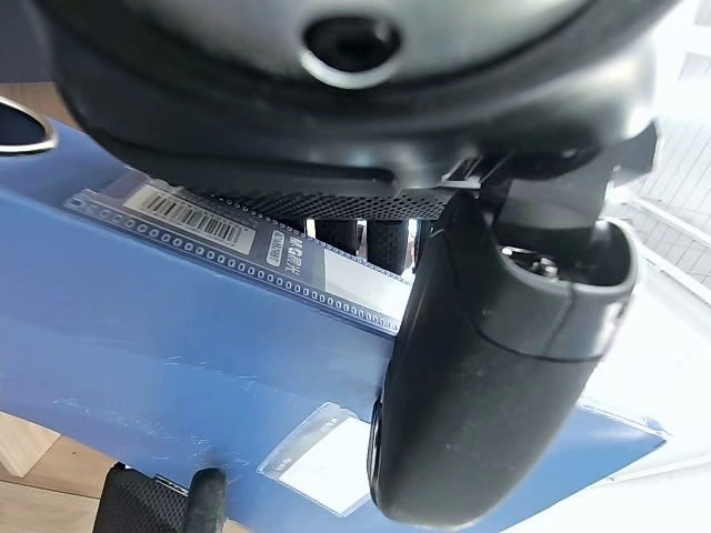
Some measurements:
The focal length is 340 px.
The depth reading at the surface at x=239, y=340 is 10.4 centimeters.
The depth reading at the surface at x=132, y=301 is 9.7 centimeters.
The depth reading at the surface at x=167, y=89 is 4.6 centimeters.
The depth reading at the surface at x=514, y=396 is 6.0 centimeters.
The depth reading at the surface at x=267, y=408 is 12.6 centimeters.
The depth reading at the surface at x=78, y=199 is 8.5 centimeters.
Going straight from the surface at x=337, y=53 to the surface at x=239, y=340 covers 8.6 centimeters.
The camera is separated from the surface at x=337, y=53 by 4.3 centimeters.
